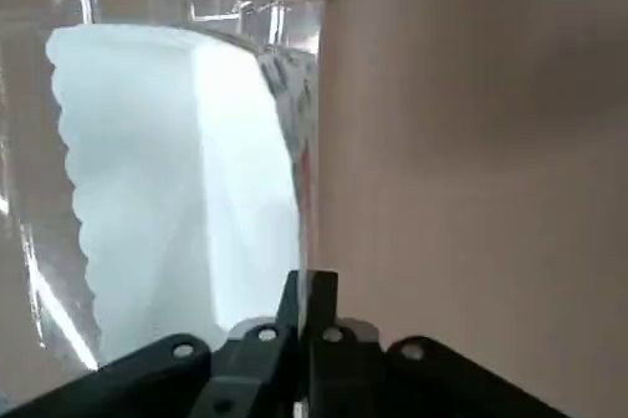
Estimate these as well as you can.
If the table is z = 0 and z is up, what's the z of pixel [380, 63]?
approximately 0.0 centimetres
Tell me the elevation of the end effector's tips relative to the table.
approximately 22.6 centimetres
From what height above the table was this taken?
approximately 35.2 centimetres
